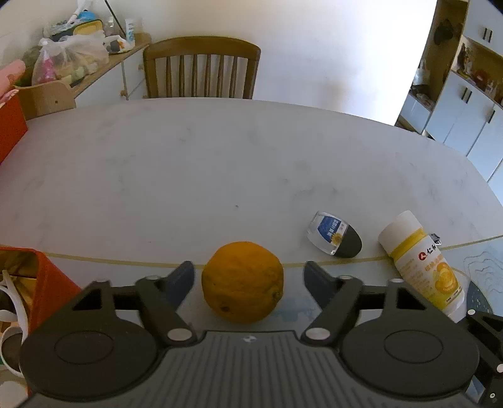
(1) Teleop here, how wide is the orange located at x=241, y=279 so I can set the jaws, in centimetres?
Solution: 4.8 centimetres
(2) Who's farther from the camera here, the white-and-yellow bottle or the orange located at x=241, y=279?
Solution: the white-and-yellow bottle
(3) In three-dimensional space, how far apart are the orange located at x=241, y=279 and the white-and-yellow bottle located at x=420, y=261, in centimetres?
Solution: 15.4 centimetres
